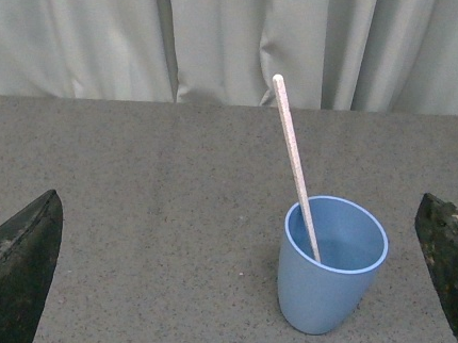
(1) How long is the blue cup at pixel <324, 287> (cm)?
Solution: Maybe 11.9 centimeters.
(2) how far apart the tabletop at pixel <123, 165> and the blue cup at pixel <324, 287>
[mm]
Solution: Roughly 313 millimeters.
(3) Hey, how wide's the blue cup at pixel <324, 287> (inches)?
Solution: About 2.9 inches.
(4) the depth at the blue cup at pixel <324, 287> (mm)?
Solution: Depth: 319 millimeters.
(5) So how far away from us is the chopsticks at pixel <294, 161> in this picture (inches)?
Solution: The depth is 12.4 inches.
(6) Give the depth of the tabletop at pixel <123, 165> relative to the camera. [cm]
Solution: Roughly 55.5 centimeters from the viewpoint.
